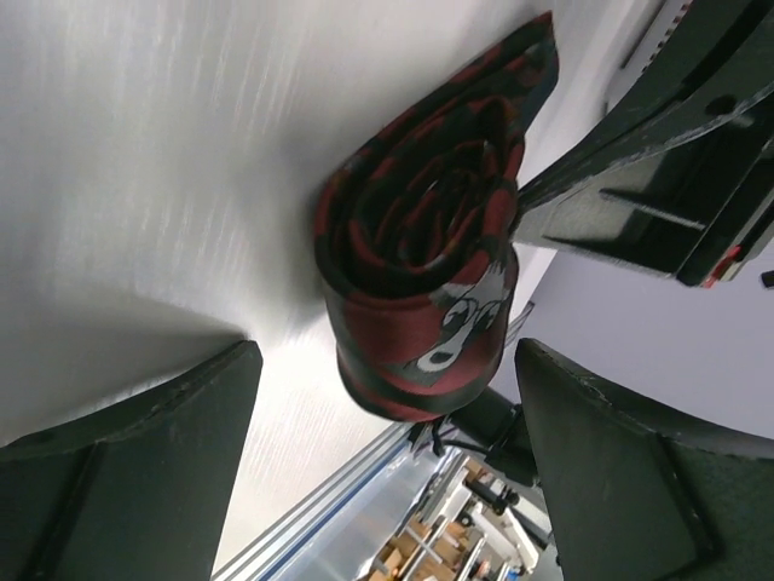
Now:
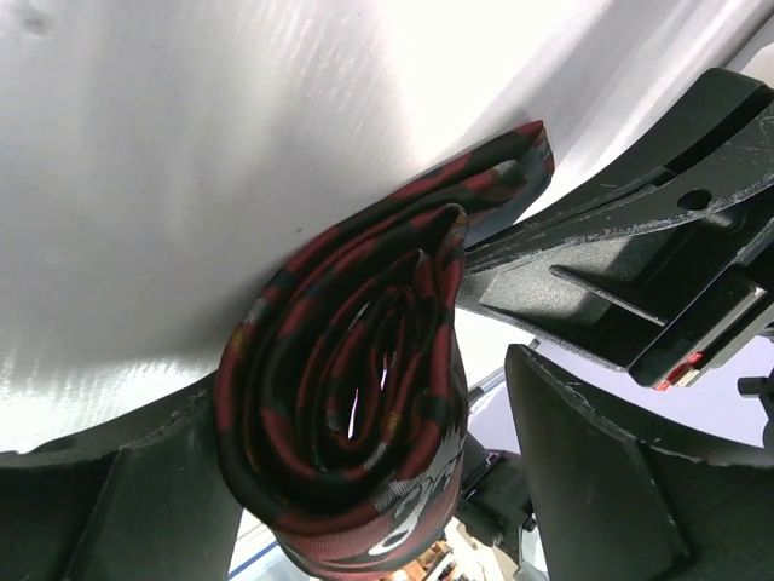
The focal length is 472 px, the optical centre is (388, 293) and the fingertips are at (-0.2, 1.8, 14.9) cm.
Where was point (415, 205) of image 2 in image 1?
[470, 89]
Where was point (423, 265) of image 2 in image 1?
[489, 155]
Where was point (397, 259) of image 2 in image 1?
[460, 143]
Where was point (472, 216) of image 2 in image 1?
[514, 102]
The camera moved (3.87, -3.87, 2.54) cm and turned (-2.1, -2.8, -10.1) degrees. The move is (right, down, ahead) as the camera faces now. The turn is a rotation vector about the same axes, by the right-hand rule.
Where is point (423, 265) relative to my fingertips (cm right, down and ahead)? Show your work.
In image 1: (489, 155)
Lens distortion: small
Corrected for the turn = (489, 155) rotated by (2.1, 2.8, 10.1) degrees = (539, 157)
Disparity in x = 539 - 423 = 116 px
Pixels from centre = 539 - 388 = 151 px
Depth = (focal length * move right - pixels from centre * move ahead) / disparity = (472 * 3.87 - 151 * 2.54) / 116 = (1826.64 - 383.54) / 116 = 1443.1 / 116 = 12.4 cm
Right of the camera = (x - centre x) * depth / focal length = (423 - 388) * 12.4 / 472 = 0.9 cm
Down from the camera = (y - centre y) * depth / focal length = (265 - 293) * 12.4 / 472 = -0.7 cm
Offset = (right, down, depth) - fingertips = (0.9, -0.7, 12.4) - (-0.2, 1.8, 14.9) = (1.1, -2.5, -2.5) cm
If I closed now, would that point be between the fingertips? no
